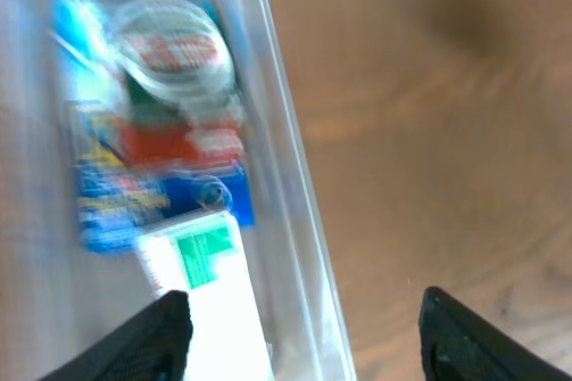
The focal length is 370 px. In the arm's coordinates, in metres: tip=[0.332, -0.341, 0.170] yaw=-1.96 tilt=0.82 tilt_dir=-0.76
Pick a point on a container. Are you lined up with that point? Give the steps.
Container: at (81, 290)
Spot straight below the gripper: (214, 297)
Error right in the image ≈ -0.074 m
Error up in the image ≈ 0.002 m
Image right, in the arm's axes = (cos(yaw), sin(yaw)) = (cos(-1.96), sin(-1.96)) = (-0.379, -0.925)
Image up, in the arm's axes = (-sin(yaw), cos(yaw)) = (0.925, -0.379)
Move = error right × image right + error up × image up = -0.074 × (-0.379, -0.925) + 0.002 × (0.925, -0.379) = (0.030, 0.068) m
New position = tip + move = (0.332, -0.341) + (0.030, 0.068) = (0.362, -0.273) m
Distance to move = √(0.030² + 0.068²) = 0.074 m
Lined up (within 0.02 m)? 0.074 ≥ 0.02, so no
